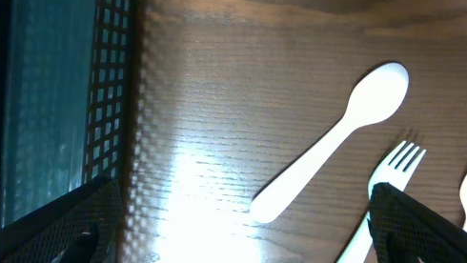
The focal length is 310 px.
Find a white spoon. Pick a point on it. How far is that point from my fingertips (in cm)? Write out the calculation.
Where the fingertips would meet: pixel (241, 203), depth ≈ 9.5 cm
White spoon: pixel (379, 91), depth ≈ 22.8 cm
Ahead = object depth - fingertip depth = 22.8 - 9.5 = 13.3 cm
Right of the fingertips ≈ 10.2 cm
Down from the fingertips ≈ -3.4 cm
Total distance = √(ahead² + right² + down²) = √(13.3² + 10.2² + (-3.4)²) = 17.1 cm
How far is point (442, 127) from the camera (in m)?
0.230
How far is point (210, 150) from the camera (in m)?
0.244
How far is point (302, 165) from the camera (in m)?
0.239
